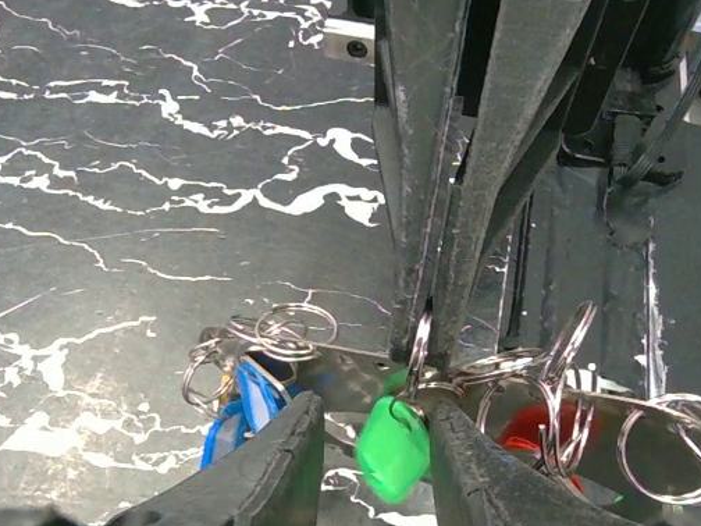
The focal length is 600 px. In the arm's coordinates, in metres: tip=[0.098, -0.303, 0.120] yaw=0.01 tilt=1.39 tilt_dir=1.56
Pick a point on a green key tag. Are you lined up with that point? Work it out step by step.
Green key tag: at (392, 451)
Going straight down, the gripper lands at: (360, 507)
Offset right in the picture ≈ 0.004 m
Offset up in the picture ≈ -0.015 m (measured in the arm's xy plane; from this camera angle, the point appears above the landing spot)
Picture right, in the arm's axes = (cos(yaw), sin(yaw)) = (cos(0.01), sin(0.01)) = (1.000, 0.010)
Picture up, in the arm's axes = (-sin(yaw), cos(yaw)) = (-0.010, 1.000)
Move = offset right * picture right + offset up * picture up = 0.004 * (1.000, 0.010) + (-0.015) * (-0.010, 1.000) = (0.004, -0.015) m
New position = tip + move = (0.098, -0.303) + (0.004, -0.015) = (0.102, -0.318) m
Distance to move = sqrt(0.004^2 + (-0.015)^2) = 0.016 m
Lined up (within 0.02 m)? 0.016 < 0.02, so yes
